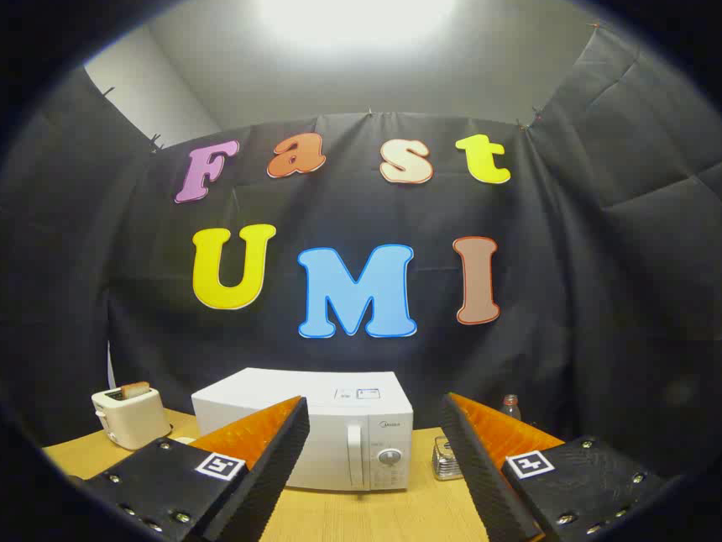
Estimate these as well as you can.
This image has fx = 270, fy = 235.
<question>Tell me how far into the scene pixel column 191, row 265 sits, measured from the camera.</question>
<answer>82.6 cm</answer>
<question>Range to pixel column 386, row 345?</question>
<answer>75.7 cm</answer>
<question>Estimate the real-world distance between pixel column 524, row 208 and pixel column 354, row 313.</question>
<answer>67.6 cm</answer>
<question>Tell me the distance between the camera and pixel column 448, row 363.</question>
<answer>73.2 cm</answer>
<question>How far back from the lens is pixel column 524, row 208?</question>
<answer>77.6 cm</answer>
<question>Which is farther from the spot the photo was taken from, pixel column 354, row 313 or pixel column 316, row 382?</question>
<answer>pixel column 354, row 313</answer>
